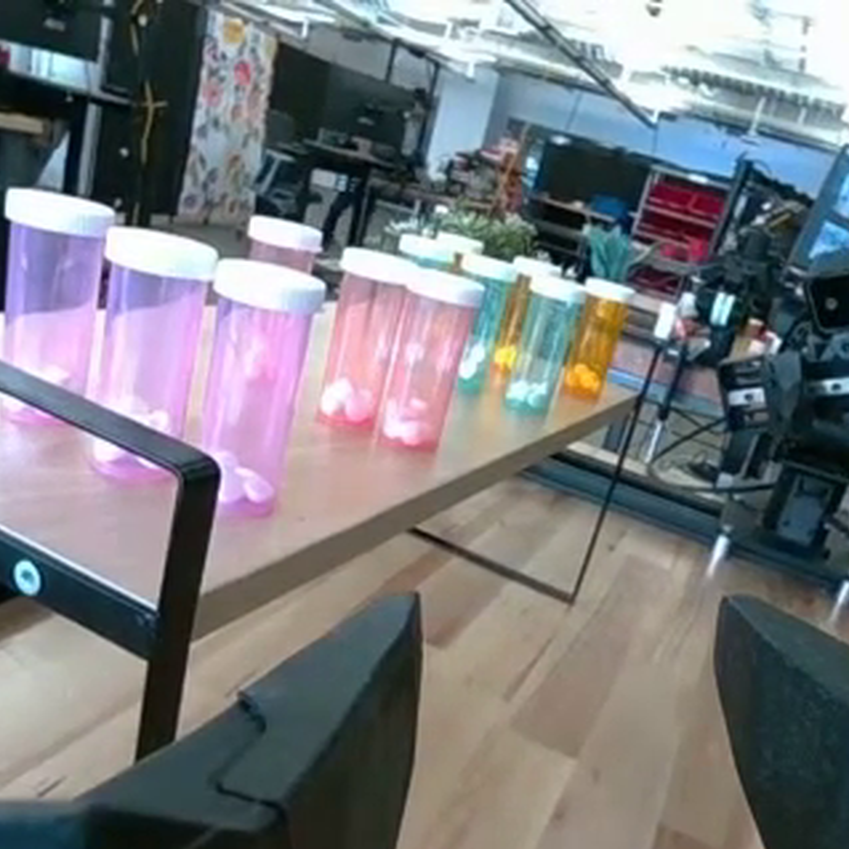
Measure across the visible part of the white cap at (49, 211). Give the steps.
Actual span ~ 2.9 cm
Edge pixels: (7, 203), (111, 224)
Span in pixels = sqrt((111 - 7)**2 + (224 - 203)**2) = 106 px
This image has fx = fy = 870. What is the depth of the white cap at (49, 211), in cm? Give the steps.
Distance from the camera = focal length * actual span / span in pixels = 870 * 2.9 / 106 = 23.8 cm
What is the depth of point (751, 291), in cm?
170.8
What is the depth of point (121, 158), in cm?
452.2
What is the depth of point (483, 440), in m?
0.351
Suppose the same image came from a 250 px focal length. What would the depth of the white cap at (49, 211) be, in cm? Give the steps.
Distance from the camera = focal length * actual span / span in pixels = 250 * 2.9 / 106 = 6.8 cm
